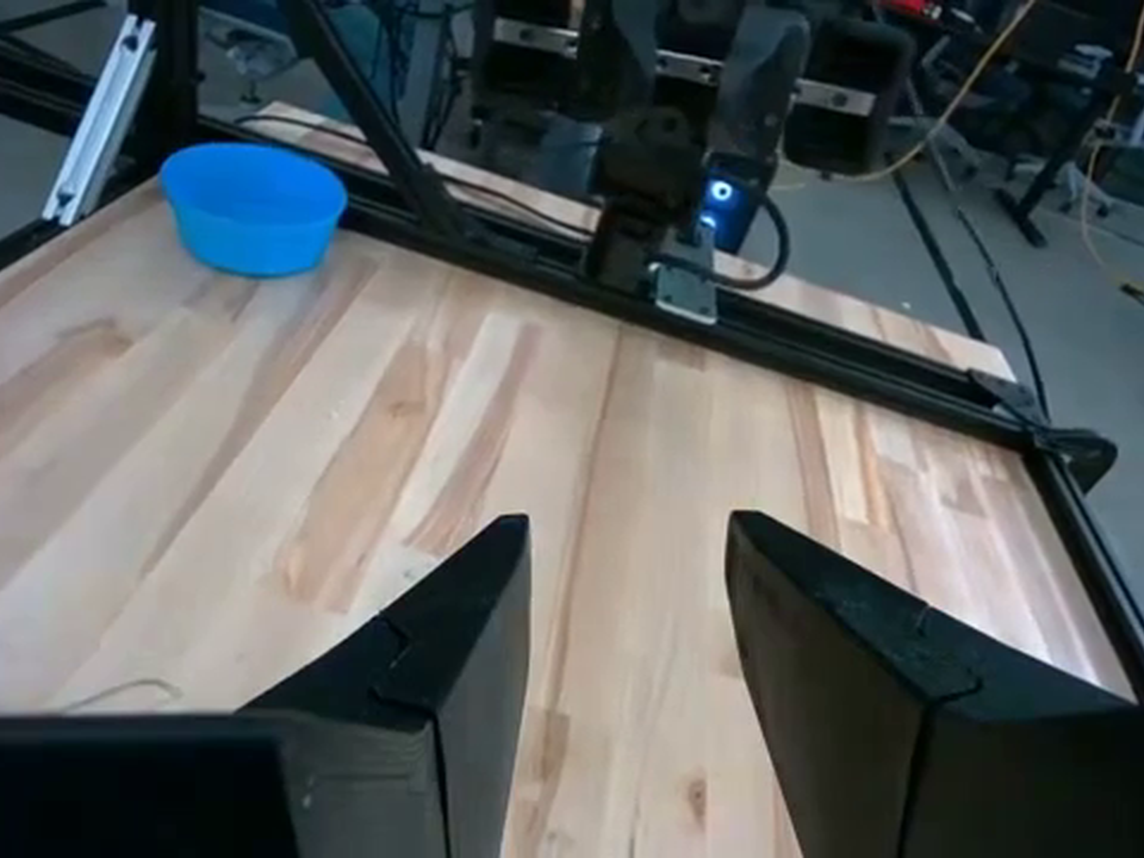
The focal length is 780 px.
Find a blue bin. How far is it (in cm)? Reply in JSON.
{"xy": [256, 199], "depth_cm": 56.0}
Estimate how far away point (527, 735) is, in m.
0.34
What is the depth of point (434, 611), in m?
0.08
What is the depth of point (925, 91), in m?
4.04
